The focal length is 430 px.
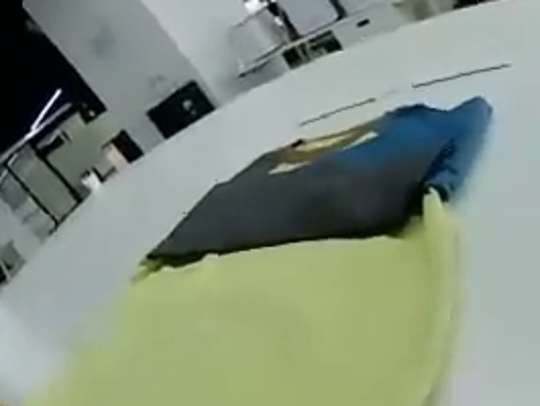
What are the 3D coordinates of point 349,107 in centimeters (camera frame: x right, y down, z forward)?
(10.1, -13.0, 55.2)

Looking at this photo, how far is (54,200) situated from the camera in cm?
563.9

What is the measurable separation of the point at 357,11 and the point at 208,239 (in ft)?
7.334

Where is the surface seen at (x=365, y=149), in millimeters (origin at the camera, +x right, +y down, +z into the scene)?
(83, -50, 377)

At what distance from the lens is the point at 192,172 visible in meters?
0.753

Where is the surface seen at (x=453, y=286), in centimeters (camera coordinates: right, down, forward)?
(8.5, 3.5, 18.3)

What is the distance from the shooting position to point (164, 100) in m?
2.788

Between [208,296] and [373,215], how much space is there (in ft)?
0.441

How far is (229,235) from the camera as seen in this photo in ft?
1.254

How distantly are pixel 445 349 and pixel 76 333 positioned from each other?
0.416 metres

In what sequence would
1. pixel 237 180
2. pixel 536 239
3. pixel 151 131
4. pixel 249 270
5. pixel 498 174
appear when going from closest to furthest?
pixel 536 239 → pixel 498 174 → pixel 249 270 → pixel 237 180 → pixel 151 131

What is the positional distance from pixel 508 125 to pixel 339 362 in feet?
0.770

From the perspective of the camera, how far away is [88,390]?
30.5 centimetres

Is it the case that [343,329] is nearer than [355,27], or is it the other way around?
[343,329]

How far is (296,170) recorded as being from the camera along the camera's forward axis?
433mm

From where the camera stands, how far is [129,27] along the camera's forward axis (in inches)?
109.93

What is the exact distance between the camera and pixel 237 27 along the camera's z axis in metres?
2.647

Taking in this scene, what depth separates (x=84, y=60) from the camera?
3.107 m

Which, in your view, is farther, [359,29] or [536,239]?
[359,29]

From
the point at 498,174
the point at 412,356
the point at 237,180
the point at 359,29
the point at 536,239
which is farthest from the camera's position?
the point at 359,29

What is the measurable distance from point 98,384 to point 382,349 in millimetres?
243

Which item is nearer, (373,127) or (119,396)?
(119,396)

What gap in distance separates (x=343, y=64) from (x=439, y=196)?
2.322 feet
